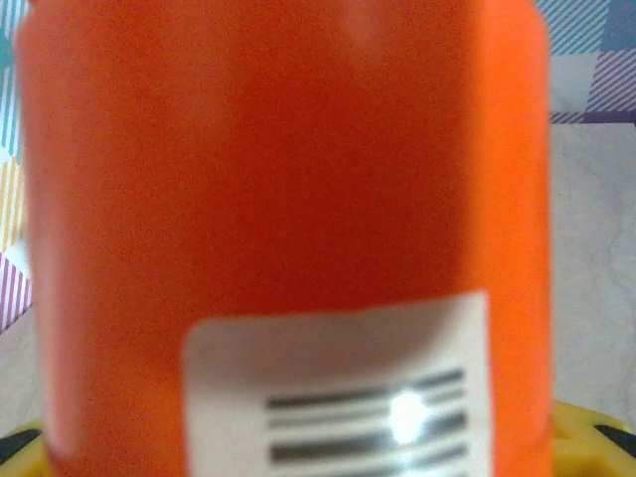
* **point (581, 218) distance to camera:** 42.0 centimeters
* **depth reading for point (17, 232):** 50.9 centimeters
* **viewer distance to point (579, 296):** 35.1 centimeters
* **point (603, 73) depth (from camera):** 55.3 centimeters
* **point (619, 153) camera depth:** 48.5 centimeters
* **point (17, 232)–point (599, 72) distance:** 83.5 centimeters
